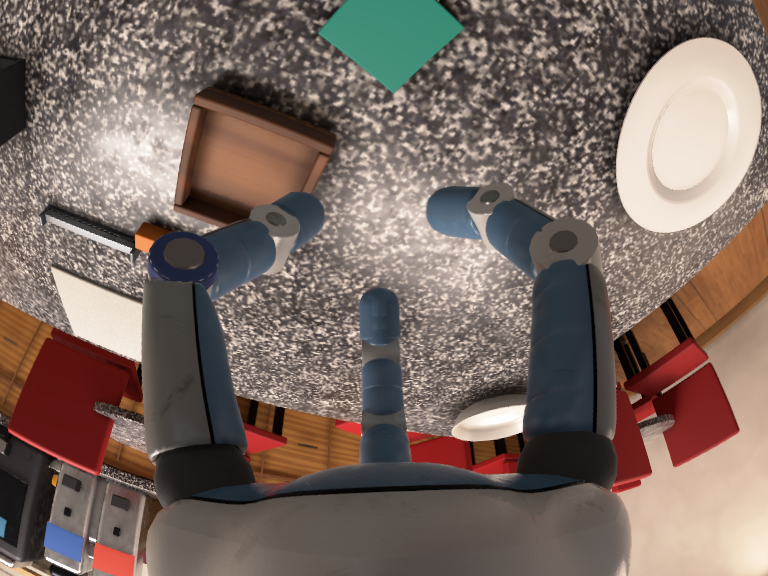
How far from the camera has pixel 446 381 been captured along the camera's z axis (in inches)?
24.71

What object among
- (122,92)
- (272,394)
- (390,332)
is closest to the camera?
(390,332)

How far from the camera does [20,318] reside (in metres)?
1.480

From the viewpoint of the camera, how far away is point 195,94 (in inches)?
9.54

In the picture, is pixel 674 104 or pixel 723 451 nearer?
pixel 674 104

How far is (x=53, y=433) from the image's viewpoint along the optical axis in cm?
79.2

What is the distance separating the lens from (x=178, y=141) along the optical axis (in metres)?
0.274

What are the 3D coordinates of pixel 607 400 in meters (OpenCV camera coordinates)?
(0.039, 0.020, 0.049)

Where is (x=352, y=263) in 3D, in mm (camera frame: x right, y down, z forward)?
(-37, -29, 402)

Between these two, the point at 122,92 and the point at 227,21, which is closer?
the point at 227,21

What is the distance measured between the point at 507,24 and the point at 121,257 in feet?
1.712

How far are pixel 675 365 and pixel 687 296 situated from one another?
694 mm

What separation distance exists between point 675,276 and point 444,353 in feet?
1.400

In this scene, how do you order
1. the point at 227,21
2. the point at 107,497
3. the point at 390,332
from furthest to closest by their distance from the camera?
1. the point at 107,497
2. the point at 227,21
3. the point at 390,332

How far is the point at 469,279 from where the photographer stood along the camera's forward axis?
426 mm

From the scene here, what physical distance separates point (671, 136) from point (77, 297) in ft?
2.876

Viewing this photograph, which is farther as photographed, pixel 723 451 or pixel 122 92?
pixel 723 451

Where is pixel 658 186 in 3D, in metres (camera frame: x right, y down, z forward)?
(0.324, -0.120, 0.302)

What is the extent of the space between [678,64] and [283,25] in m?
0.361

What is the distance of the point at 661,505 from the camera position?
183.9 cm

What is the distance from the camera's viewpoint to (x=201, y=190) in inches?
12.20

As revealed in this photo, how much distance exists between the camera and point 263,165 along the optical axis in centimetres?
29.6

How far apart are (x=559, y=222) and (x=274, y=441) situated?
199.4 cm
